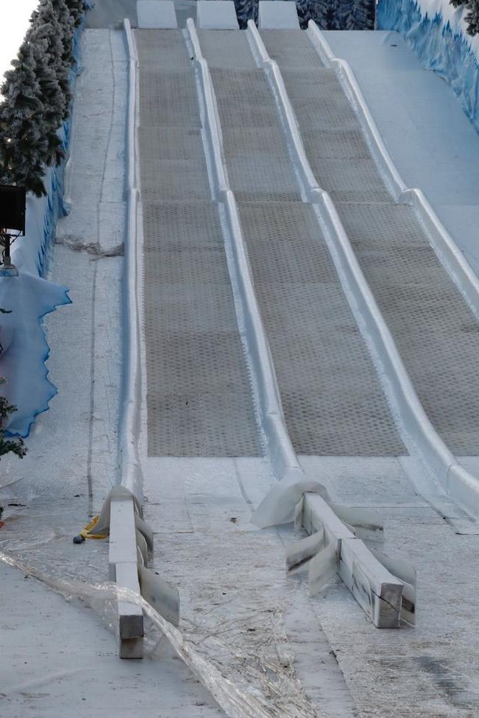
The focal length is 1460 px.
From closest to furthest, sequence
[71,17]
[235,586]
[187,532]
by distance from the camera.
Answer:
[235,586], [187,532], [71,17]

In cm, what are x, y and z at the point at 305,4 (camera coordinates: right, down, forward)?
(145, -776, 3244)

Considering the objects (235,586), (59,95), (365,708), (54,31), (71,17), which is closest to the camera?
(365,708)

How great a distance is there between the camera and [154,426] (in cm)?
1088

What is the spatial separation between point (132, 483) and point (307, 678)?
4116mm

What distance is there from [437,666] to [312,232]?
35.0ft

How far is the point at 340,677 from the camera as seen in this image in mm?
5003

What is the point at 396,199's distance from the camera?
16.9 m

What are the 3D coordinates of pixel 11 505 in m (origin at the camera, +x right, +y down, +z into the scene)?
(-1.37, 0.88, 8.71)

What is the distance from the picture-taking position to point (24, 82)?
16.4 meters

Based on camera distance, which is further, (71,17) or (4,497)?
(71,17)

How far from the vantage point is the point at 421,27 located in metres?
24.5

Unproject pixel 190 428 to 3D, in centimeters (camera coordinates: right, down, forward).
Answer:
(-37, 52, 1086)

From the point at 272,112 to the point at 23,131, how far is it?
5592 mm

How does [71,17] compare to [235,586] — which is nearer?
[235,586]

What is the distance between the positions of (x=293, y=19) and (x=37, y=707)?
94.2 feet

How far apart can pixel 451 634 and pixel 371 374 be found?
6302mm

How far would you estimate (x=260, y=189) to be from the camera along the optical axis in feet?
56.3

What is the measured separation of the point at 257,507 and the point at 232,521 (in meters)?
0.31

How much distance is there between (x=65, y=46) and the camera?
2125 cm

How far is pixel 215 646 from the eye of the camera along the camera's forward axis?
5.40 meters

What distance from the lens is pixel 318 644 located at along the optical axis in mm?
5489

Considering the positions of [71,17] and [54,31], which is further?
[71,17]
